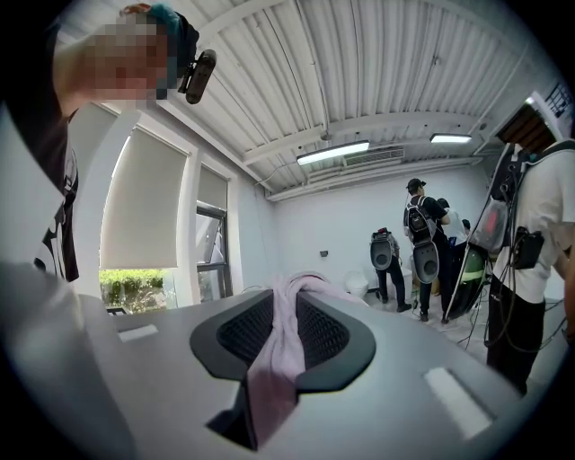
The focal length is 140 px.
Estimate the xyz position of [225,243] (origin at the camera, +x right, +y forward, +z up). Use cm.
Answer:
(-98.7, 204.2, -24.5)

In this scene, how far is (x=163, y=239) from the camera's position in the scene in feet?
3.570

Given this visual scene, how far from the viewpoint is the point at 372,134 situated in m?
1.808

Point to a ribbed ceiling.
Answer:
[359,64]

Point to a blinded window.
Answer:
[144,207]

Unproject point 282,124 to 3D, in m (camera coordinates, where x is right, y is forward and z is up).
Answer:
(-0.081, 1.653, 1.473)

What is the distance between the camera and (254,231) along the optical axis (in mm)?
2458

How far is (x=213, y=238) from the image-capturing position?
1.985 meters

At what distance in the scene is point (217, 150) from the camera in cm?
177.1

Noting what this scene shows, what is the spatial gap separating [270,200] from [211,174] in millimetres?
1646

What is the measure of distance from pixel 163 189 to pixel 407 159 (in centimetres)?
432.8

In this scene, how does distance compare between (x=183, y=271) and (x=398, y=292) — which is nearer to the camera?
(x=183, y=271)

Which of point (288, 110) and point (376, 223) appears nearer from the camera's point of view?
point (288, 110)

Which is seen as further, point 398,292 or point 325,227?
point 325,227

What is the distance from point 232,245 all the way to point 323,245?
1.929 meters

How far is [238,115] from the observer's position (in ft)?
4.567

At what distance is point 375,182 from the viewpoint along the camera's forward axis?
9.042ft

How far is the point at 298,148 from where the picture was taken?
2141 millimetres

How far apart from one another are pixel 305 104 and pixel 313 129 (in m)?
0.399
